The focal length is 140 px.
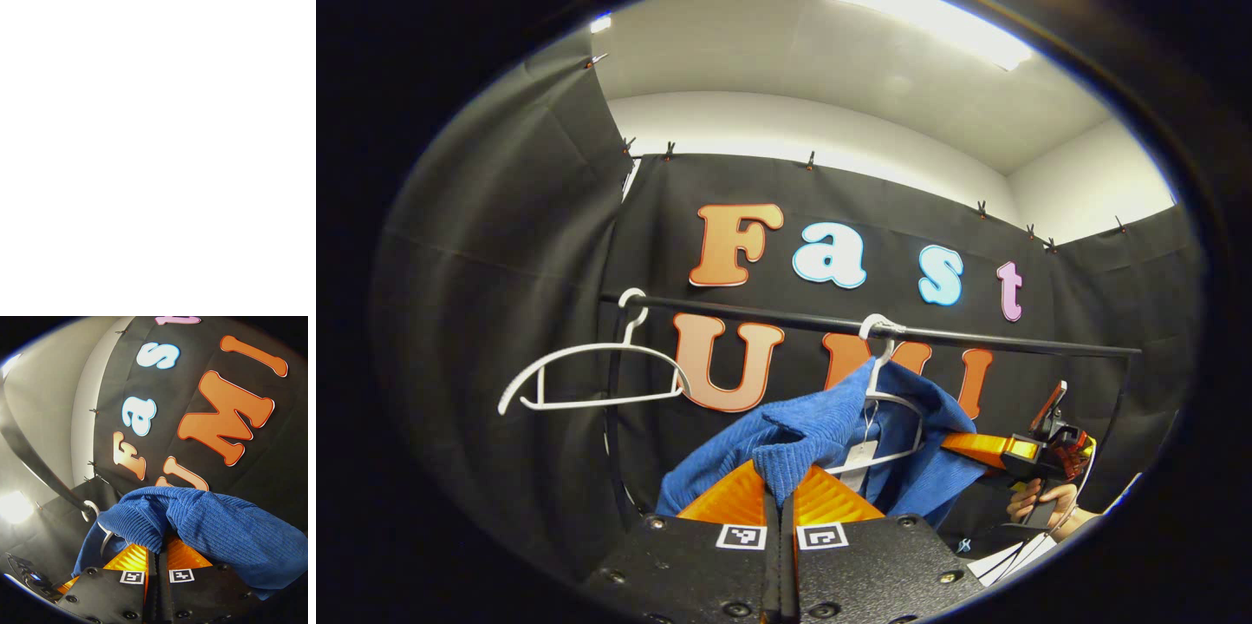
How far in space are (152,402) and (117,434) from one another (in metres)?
0.356

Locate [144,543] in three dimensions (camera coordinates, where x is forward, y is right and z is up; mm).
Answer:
(100, -8, -69)

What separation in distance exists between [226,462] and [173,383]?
1.524ft

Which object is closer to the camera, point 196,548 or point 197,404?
point 196,548

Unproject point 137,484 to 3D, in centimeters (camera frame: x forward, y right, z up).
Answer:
(94.3, -11.1, -11.5)

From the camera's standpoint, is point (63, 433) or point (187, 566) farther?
point (63, 433)

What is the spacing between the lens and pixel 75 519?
0.855 meters

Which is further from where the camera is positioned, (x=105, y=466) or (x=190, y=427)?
(x=105, y=466)

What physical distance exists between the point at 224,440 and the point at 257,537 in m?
0.512

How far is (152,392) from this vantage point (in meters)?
0.573

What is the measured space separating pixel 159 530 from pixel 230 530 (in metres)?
0.060

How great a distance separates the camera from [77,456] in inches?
71.06

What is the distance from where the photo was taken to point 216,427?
496mm

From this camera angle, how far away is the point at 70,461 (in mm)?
2045

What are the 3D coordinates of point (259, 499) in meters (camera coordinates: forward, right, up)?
(0.543, 0.546, -0.169)

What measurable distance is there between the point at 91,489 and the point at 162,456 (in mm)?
724

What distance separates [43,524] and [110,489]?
74.2 centimetres

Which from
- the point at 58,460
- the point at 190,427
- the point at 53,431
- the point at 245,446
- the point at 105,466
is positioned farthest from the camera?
the point at 58,460

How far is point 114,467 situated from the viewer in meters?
1.016

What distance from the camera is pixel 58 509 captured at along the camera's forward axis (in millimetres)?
903

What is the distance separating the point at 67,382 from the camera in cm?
111.5

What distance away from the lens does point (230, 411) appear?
0.435m

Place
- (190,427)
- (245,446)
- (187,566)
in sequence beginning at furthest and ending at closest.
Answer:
(190,427) > (245,446) > (187,566)
